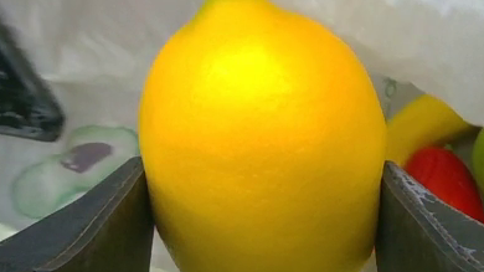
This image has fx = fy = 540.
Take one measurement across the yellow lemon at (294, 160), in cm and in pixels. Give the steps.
Physical size ≈ 5.4 cm
Edges: (141, 143), (381, 170)
Size in the image = √((381 − 141)² + (170 − 143)²) = 242 px
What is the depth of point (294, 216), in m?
0.112
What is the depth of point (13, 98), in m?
0.192
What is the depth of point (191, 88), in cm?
11.3
